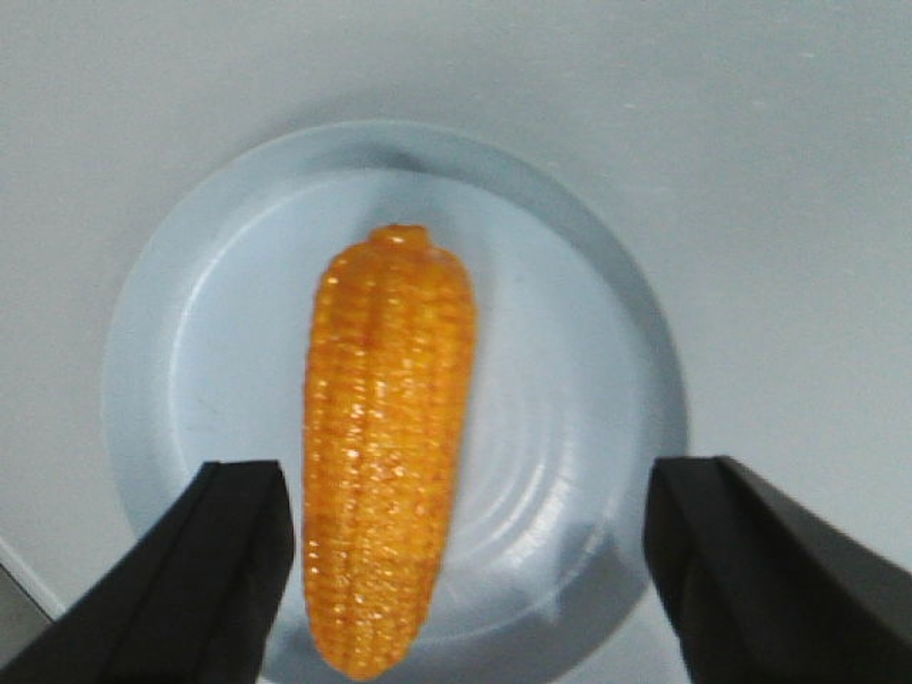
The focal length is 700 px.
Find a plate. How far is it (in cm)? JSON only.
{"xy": [584, 358], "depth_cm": 21.0}
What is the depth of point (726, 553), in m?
0.09
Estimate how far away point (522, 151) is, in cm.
20.4
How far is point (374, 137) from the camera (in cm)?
21.1
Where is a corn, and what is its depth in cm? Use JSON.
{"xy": [388, 472], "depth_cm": 18.7}
